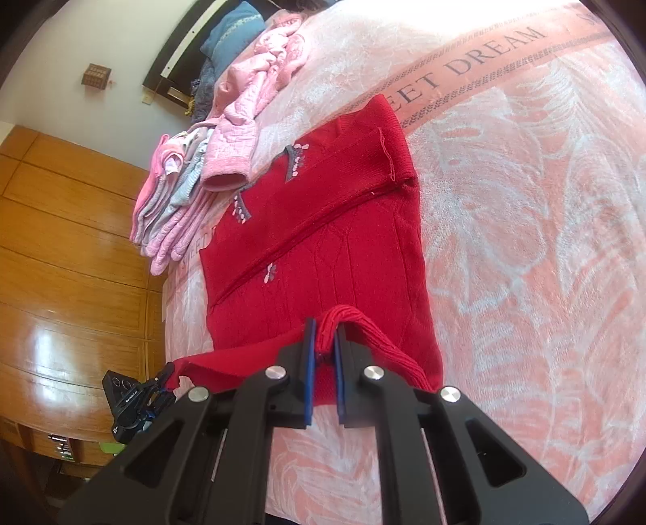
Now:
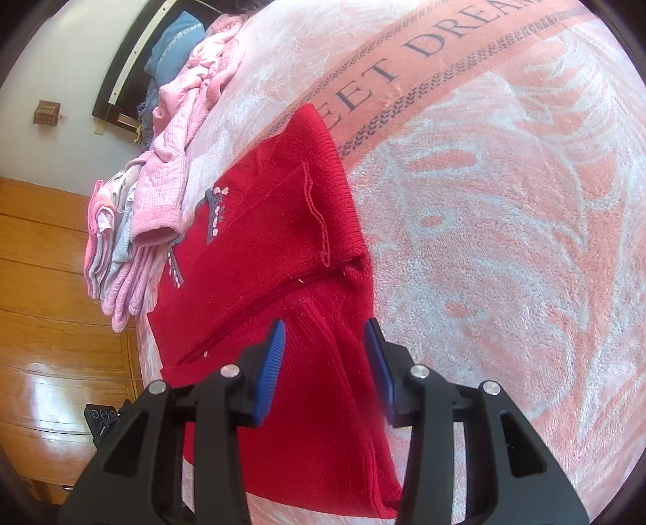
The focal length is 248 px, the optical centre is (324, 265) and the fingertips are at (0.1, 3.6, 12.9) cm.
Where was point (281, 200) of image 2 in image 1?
[362, 147]
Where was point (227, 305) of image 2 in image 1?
[308, 216]
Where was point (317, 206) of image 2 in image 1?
[388, 150]
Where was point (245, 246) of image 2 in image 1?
[329, 176]
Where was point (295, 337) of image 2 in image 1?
[363, 228]
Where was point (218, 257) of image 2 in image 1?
[301, 186]
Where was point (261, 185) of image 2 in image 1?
[343, 140]
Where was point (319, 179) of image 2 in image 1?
[388, 137]
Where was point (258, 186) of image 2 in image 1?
[340, 141]
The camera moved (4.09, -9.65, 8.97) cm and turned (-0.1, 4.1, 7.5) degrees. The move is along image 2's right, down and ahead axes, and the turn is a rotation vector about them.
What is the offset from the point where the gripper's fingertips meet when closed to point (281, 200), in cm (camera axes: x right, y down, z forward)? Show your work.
Same point in image 1: (362, 147)
Lens distortion: too large to triangulate
Estimated depth: about 19.1 cm
Right of the camera: about -3.4 cm
Down from the camera: about -5.2 cm
Offset = (right, down, depth) - fingertips = (-3.4, -5.2, 19.1) - (0.1, 3.6, 12.9) = (-3.5, -8.8, 6.2) cm
Is that point where the fingertips would close? no
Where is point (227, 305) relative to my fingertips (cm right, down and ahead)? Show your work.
Same point in image 1: (308, 216)
Lens distortion: small
Without the rotation = (308, 216) rotated by (0.1, -4.1, -7.5) degrees = (284, 219)
Shift in y = 219 - 305 = -86 px
Pixels from centre = 219 - 265 = -46 px
Depth = (focal length * move down - pixels from centre * move ahead) / shift = (248 * (-9.65) - (-46) * 8.97) / (-86) = (-2393.2 - (-412.62)) / (-86) = -1980.58 / (-86) = 23.0 cm
Right of the camera: about -9.6 cm
Down from the camera: about 4.0 cm
Offset = (right, down, depth) - fingertips = (-9.6, 4.0, 23.0) - (0.1, 3.6, 12.9) = (-9.7, 0.4, 10.1) cm
Is that point where the fingertips would close? no
